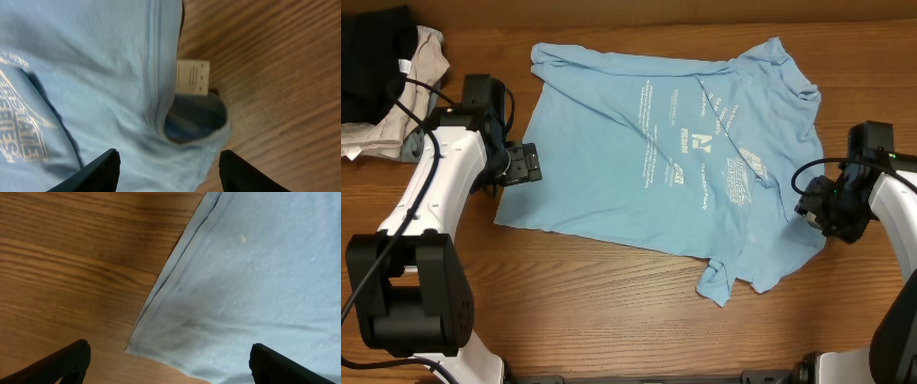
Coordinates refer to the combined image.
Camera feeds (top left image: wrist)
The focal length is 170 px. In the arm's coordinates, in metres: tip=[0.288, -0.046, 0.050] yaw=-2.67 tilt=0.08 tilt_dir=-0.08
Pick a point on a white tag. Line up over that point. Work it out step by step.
White tag: pixel (193, 76)
Spot straight below the gripper: (173, 110)
Gap right in the image ≈ 0.015 m
Gap up in the image ≈ 0.029 m
Image right, in the arm's axes = (cos(yaw), sin(yaw)) = (cos(-2.67), sin(-2.67)) = (-0.891, -0.454)
Image up, in the arm's axes = (-sin(yaw), cos(yaw)) = (0.454, -0.891)
Move = gap right × image right + gap up × image up = 0.015 × (-0.891, -0.454) + 0.029 × (0.454, -0.891) = (0.000, -0.033) m
New position = tip + move = (0.288, -0.046) + (0.000, -0.033) = (0.288, -0.079) m
Length of the move = √(0.000² + (-0.033)²) = 0.033 m
Lined up already (within 0.02 m)? 0.033 ≥ 0.02, so no
